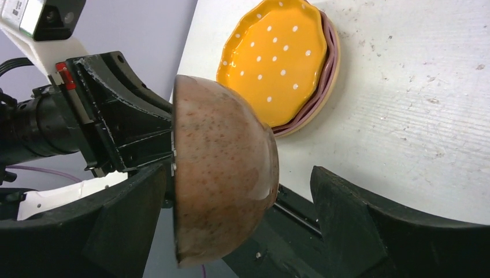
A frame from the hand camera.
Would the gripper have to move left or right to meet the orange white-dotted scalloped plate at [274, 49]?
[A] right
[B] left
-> A
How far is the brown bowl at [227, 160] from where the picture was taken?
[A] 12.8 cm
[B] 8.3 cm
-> A
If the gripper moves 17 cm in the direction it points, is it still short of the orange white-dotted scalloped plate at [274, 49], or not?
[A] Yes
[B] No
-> A
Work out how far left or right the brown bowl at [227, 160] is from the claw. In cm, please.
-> Left: 0.5 cm.
